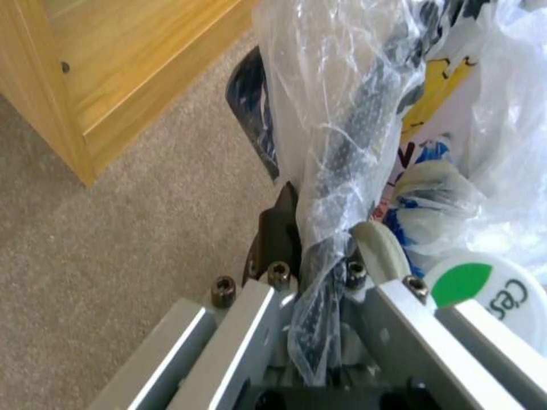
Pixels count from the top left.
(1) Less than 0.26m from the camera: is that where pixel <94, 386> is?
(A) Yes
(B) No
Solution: B
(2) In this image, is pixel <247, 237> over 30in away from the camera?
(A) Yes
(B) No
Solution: B
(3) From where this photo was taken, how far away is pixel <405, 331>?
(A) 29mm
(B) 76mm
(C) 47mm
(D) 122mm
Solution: B
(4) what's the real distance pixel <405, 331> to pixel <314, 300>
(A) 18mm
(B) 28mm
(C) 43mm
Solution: B
